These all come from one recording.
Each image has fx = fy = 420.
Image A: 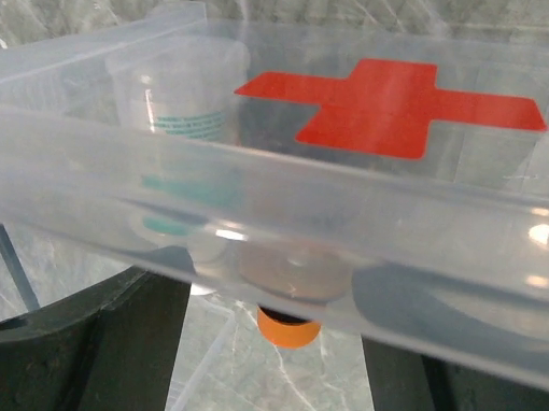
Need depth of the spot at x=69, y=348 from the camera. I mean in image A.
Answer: 71 millimetres
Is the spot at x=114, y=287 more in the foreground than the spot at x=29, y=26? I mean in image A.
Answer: yes
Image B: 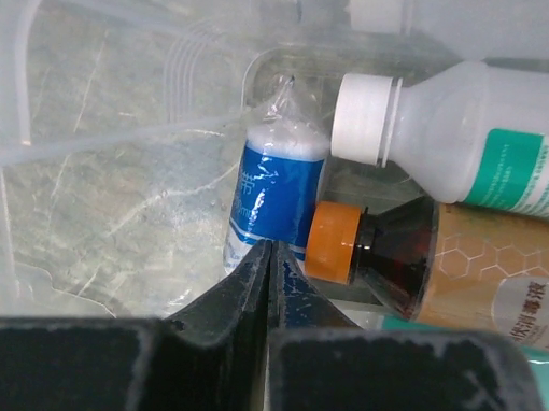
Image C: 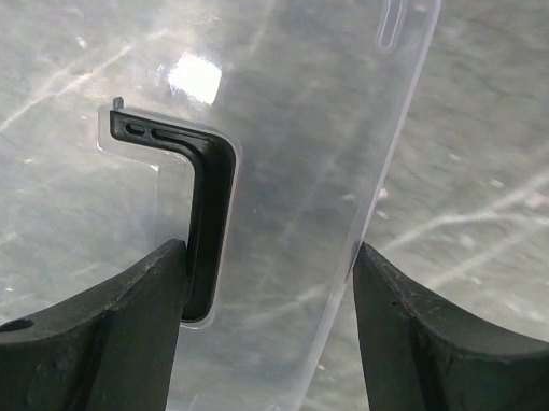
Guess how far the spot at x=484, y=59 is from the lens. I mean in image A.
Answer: 117 millimetres
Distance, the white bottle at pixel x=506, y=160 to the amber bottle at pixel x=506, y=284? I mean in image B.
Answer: 38 millimetres
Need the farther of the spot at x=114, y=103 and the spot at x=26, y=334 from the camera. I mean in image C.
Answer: the spot at x=114, y=103
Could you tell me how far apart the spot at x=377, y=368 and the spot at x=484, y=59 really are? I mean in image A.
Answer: 92 millimetres
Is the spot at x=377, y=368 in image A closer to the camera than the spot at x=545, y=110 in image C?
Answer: yes
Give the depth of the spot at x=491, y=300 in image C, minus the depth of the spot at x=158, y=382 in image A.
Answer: 81 millimetres
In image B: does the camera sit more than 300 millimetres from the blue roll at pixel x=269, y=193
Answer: no
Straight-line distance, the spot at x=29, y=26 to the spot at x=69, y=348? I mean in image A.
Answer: 178 millimetres
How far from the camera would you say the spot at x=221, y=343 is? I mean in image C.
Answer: 213 millimetres
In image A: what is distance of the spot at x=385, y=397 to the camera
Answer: 103 millimetres
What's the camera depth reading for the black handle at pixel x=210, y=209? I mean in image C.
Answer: 177 millimetres
